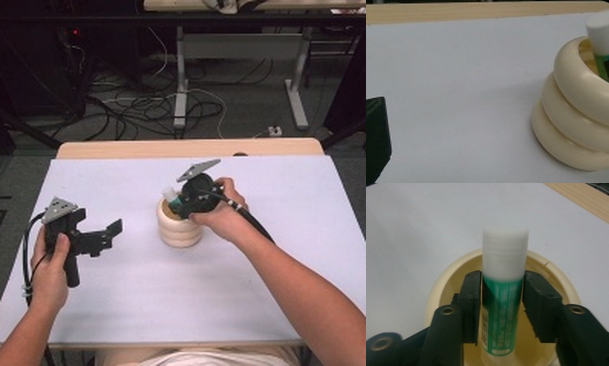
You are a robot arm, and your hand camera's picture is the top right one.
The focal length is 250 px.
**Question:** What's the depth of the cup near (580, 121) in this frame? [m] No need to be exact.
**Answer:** ~0.20 metres

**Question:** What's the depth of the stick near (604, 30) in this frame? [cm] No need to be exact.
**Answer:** ~19 centimetres

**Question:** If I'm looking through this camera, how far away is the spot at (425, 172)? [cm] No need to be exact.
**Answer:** ~21 centimetres

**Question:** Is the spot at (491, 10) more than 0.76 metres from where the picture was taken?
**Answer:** nope

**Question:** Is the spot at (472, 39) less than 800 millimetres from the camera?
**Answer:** yep

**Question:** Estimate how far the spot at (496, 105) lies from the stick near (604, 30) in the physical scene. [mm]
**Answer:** ~140 millimetres

